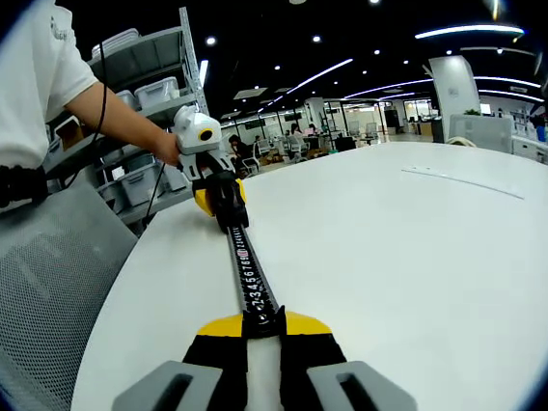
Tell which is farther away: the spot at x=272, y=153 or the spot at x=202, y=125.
the spot at x=272, y=153
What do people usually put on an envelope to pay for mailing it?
A postage stamp
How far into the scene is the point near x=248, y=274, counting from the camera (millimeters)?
about 165 mm
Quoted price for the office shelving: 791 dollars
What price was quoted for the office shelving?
The quoted price was 791 dollars.
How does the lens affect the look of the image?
The wide-angle lens bends straight lines and leaves dark, blurred corners.
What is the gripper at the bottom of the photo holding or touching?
It is gripping the near end of a black measuring tape with white numbers.
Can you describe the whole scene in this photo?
A wide-angle view shows a white table in an open office, with a black measuring tape stretched across it between the near gripper and another device held by a person on the left. Metal shelves with plastic bins stand behind that person. Chairs, desks and strips of ceiling light fill the background.
